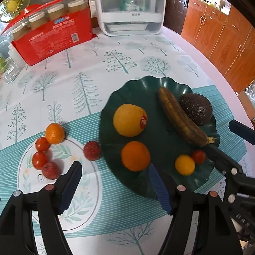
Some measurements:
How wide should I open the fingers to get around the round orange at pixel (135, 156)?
~4.3 centimeters
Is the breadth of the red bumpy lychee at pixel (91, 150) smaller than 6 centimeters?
yes
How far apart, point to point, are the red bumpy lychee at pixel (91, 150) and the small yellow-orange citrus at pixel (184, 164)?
~15.4 centimeters
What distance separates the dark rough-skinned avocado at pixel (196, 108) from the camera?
~17.6 centimeters
